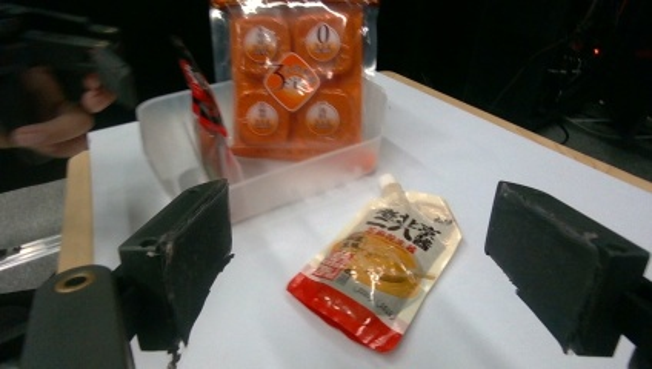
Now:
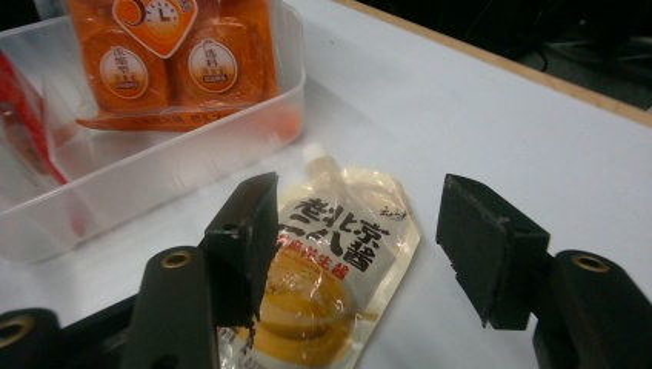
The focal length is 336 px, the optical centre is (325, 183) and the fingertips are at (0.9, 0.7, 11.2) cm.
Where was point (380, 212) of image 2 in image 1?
[434, 219]
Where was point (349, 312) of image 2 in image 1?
[418, 272]
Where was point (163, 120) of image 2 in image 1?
[278, 152]
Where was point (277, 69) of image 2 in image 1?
[363, 124]
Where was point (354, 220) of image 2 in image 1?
[416, 223]
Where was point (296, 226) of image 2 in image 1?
[379, 222]
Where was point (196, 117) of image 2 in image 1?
[302, 151]
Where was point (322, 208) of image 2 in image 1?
[394, 214]
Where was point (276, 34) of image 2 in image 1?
[365, 102]
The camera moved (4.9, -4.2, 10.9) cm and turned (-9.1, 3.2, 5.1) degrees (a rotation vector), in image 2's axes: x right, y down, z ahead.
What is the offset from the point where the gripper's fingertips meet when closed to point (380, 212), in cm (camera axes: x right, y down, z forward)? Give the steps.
In image 1: (434, 219)
Lens distortion: small
Without the rotation = (434, 219) rotated by (9.1, -3.2, -5.1) degrees = (414, 157)
Disparity in y = 157 − 212 = -55 px
Pixels from centre = 157 − 183 = -26 px
Depth = (focal length × move down − pixels from centre × move ahead) ÷ disparity = (336 × (-4.2) − (-26) × 10.9) ÷ (-55) = (-1411.2 − (-283.4)) ÷ (-55) = -1127.8 ÷ (-55) = 20.5 cm
Right of the camera = (x − centre x) × depth ÷ focal length = (380 − 325) × 20.5 ÷ 336 = 3.4 cm
Down from the camera = (y − centre y) × depth ÷ focal length = (212 − 183) × 20.5 ÷ 336 = 1.8 cm
From the fingertips = (right, down, depth) − fingertips = (3.4, 1.8, 20.5) − (0.9, 0.7, 11.2) = (2.5, 1.1, 9.3) cm
Would closing now pinch that exact spot? no
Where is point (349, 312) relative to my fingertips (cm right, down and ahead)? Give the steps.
In image 1: (418, 272)
Lens distortion: small
Without the rotation = (418, 272) rotated by (9.1, -3.2, -5.1) degrees = (401, 209)
Disparity in y = 209 − 312 = -103 px
Pixels from centre = 209 − 183 = 26 px
Depth = (focal length × move down − pixels from centre × move ahead) ÷ disparity = (336 × (-4.2) − 26 × 10.9) ÷ (-103) = (-1411.2 − 283.4) ÷ (-103) = -1694.6 ÷ (-103) = 16.5 cm
Right of the camera = (x − centre x) × depth ÷ focal length = (349 − 325) × 16.5 ÷ 336 = 1.2 cm
Down from the camera = (y − centre y) × depth ÷ focal length = (312 − 183) × 16.5 ÷ 336 = 6.3 cm
From the fingertips = (right, down, depth) − fingertips = (1.2, 6.3, 16.5) − (0.9, 0.7, 11.2) = (0.3, 5.6, 5.3) cm
Would closing now pinch that exact spot? no
